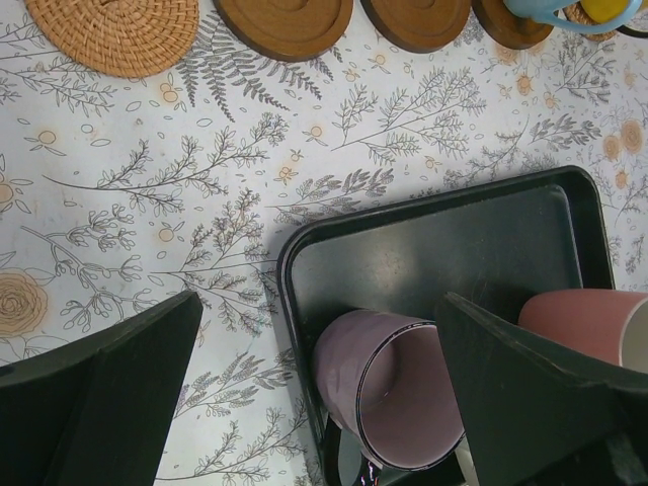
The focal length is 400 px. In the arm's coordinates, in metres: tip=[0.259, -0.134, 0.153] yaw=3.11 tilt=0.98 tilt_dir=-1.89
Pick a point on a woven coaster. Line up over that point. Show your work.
Woven coaster: pixel (123, 37)
Where the gripper would land: (241, 282)
Gap right in the image ≈ -0.081 m
Gap up in the image ≈ 0.156 m
Image right, in the arm's axes = (cos(yaw), sin(yaw)) = (cos(3.11), sin(3.11)) = (-1.000, 0.032)
Image up, in the arm's axes = (-sin(yaw), cos(yaw)) = (-0.032, -1.000)
Move = gap right × image right + gap up × image up = -0.081 × (-1.000, 0.032) + 0.156 × (-0.032, -1.000) = (0.076, -0.159) m
Goal = tip + move = (0.259, -0.134) + (0.076, -0.159) = (0.335, -0.293) m
Length of the move = √(0.076² + (-0.159)²) = 0.176 m
Lined up to begin with (within 0.02 m)? 0.176 ≥ 0.02, so no
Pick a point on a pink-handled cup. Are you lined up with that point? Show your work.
Pink-handled cup: pixel (599, 323)
Where the gripper would land: (241, 282)
Gap right in the image ≈ 0.252 m
Gap up in the image ≈ -0.031 m
Image right, in the arm's axes = (cos(yaw), sin(yaw)) = (cos(3.11), sin(3.11)) = (-1.000, 0.032)
Image up, in the arm's axes = (-sin(yaw), cos(yaw)) = (-0.032, -1.000)
Move = gap right × image right + gap up × image up = 0.252 × (-1.000, 0.032) + (-0.031) × (-0.032, -1.000) = (-0.251, 0.039) m
Goal = tip + move = (0.259, -0.134) + (-0.251, 0.039) = (0.008, -0.095) m
Length of the move = √((-0.251)² + 0.039²) = 0.254 m
Lined up (within 0.02 m)? 0.254 ≥ 0.02, so no
